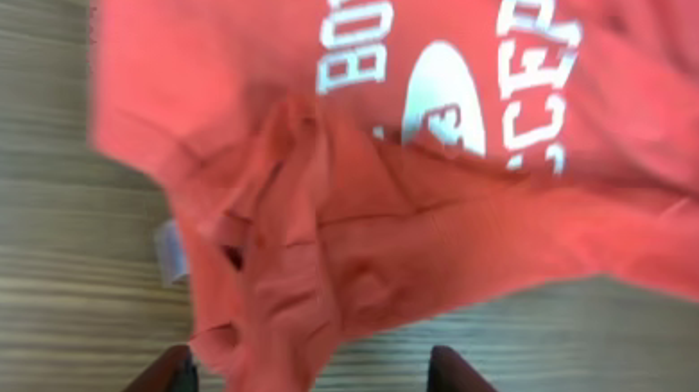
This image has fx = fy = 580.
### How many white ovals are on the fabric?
One

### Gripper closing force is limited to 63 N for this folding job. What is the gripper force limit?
63 N

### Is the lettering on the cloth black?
No, the lettering on the cloth is white.

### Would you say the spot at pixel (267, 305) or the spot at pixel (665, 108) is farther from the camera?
The spot at pixel (665, 108)

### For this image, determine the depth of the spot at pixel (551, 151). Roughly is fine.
0.40 m

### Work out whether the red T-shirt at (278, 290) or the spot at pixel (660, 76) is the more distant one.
The spot at pixel (660, 76)

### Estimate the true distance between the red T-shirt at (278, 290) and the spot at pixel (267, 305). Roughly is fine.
0.01 m

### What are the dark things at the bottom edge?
Gripper finger tips

